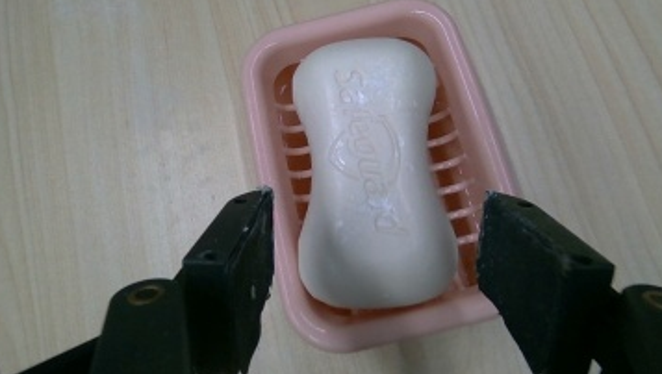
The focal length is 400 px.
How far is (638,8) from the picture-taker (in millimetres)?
181

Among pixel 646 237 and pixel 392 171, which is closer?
pixel 392 171

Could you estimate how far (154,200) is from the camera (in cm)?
18.1

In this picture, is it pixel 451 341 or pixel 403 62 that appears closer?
pixel 403 62

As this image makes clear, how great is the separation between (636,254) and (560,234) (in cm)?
11.4

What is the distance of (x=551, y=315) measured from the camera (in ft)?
0.225

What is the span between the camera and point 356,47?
0.135 meters

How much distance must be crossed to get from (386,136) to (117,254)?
0.130 m

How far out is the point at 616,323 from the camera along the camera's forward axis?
6.3cm

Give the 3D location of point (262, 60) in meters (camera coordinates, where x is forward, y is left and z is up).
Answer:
(0.153, 0.026, 0.048)

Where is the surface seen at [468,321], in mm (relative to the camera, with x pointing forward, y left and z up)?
(126, -43, -42)

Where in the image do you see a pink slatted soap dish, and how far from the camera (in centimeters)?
(264, 78), 15.3 centimeters

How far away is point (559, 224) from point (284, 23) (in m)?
0.162

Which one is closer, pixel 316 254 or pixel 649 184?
pixel 316 254

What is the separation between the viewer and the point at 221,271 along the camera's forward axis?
0.218 ft

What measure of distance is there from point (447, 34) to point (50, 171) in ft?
0.609

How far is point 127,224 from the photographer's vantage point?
179mm

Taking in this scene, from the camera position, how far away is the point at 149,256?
175mm
